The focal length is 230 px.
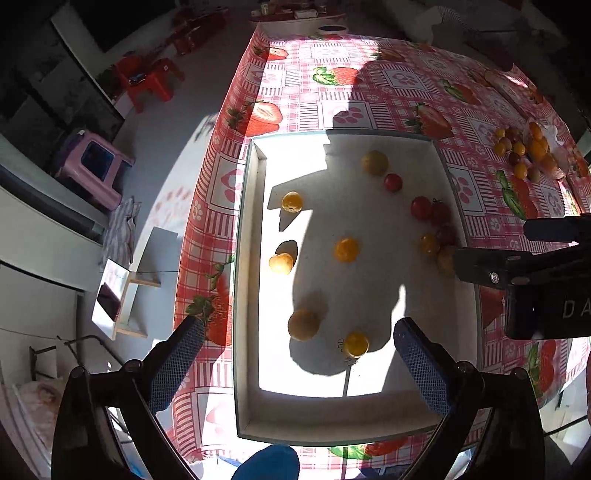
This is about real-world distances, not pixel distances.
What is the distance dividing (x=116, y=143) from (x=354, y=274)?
6.547 ft

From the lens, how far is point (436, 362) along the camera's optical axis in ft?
0.222

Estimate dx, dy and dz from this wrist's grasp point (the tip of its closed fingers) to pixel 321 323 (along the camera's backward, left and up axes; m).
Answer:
(-0.058, -0.021, -0.027)

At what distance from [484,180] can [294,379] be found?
0.325 metres

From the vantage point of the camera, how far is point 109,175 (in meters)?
0.917

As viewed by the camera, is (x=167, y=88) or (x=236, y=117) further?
(x=167, y=88)

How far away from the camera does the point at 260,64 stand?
31.6 centimetres

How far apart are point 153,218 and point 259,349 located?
3.369ft

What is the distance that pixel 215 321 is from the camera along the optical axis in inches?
7.51

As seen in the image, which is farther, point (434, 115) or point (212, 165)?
point (434, 115)

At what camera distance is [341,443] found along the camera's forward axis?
0.422ft

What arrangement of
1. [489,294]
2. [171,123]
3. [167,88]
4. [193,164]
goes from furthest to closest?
[167,88] > [171,123] > [193,164] > [489,294]

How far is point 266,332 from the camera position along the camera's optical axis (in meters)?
0.192

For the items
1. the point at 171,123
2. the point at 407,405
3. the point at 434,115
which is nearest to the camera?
the point at 407,405

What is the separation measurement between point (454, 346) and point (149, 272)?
105.8 centimetres

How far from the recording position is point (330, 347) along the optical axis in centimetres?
18.2

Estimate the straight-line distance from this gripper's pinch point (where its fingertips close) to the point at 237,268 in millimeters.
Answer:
73

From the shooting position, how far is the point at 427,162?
225 millimetres

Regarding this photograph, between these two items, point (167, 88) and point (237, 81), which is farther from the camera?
point (167, 88)

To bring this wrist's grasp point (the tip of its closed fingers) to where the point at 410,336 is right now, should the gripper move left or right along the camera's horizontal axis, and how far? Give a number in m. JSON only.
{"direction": "right", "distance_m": 0.050}

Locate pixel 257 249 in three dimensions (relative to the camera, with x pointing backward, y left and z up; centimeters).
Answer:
(-21.6, 3.9, 0.2)

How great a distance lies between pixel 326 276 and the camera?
0.201 m

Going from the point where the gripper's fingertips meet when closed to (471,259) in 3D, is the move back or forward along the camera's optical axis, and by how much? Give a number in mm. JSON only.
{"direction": "back", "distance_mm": 30}

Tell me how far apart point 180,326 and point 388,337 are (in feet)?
0.538

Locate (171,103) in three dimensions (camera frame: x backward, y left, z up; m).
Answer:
(-1.261, 0.963, 1.132)

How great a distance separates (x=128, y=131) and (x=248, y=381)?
198.1 cm

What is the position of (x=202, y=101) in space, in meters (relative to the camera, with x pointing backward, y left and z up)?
(-1.189, 0.637, 1.012)
